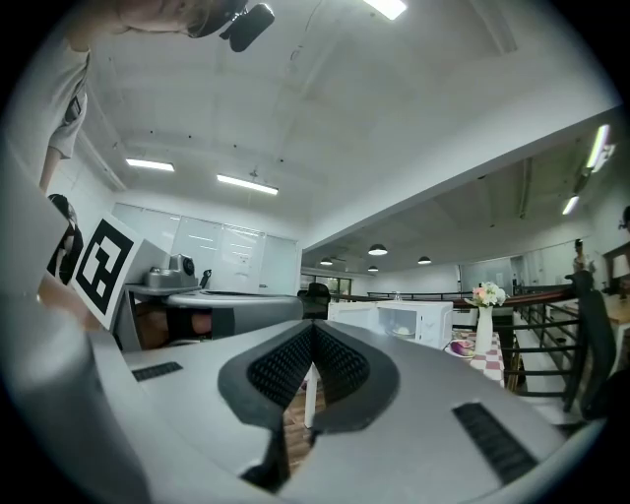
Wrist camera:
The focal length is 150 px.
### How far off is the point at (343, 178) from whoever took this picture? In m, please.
2.99 m

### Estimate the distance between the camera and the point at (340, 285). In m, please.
6.61 m

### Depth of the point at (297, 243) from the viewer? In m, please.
4.31 m

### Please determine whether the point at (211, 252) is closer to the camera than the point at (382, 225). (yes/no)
yes

